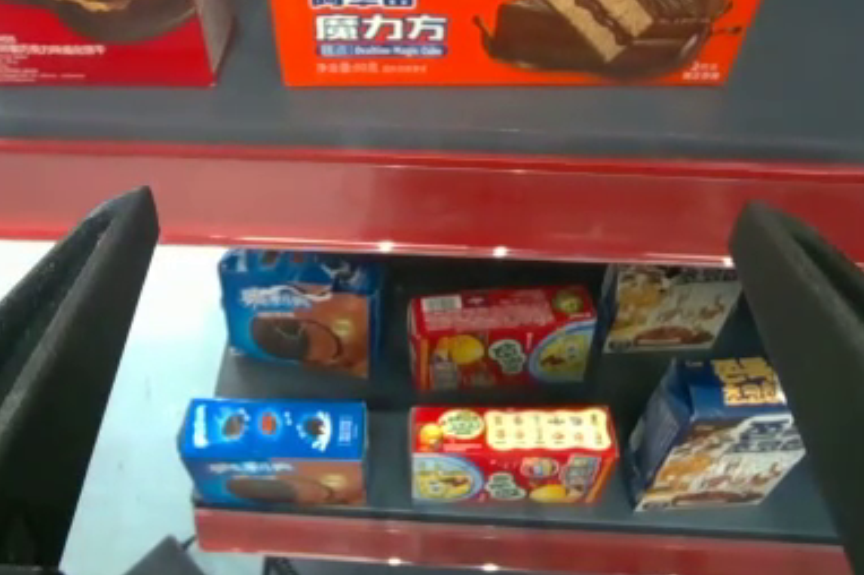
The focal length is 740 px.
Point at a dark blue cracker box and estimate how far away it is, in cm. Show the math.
Location: (265, 449)
Edges: (179, 451), (365, 451)
Size in the image = 365 - 179 = 186 px
True size ≈ 13.1 cm
Distance = focal length · true size / size in the image = 740 · 13.1 / 186 = 52.1 cm
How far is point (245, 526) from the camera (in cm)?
57.0
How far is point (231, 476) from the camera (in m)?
0.535
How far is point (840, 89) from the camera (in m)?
0.280
